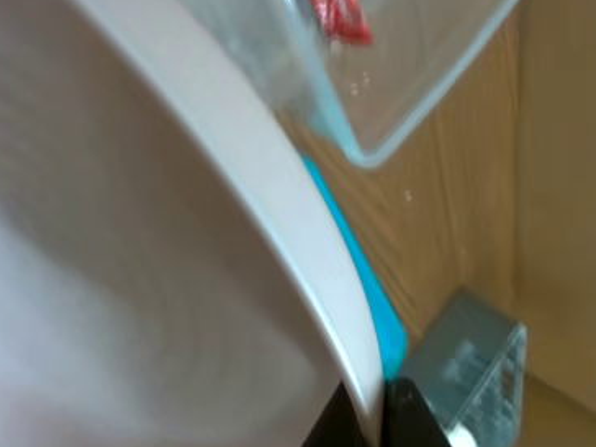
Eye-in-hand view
(1) What's the front-to-back distance from pixel (x=434, y=339) to pixel (x=555, y=369), relative to the camera?
(A) 37.6 cm
(B) 22.5 cm
Solution: (A)
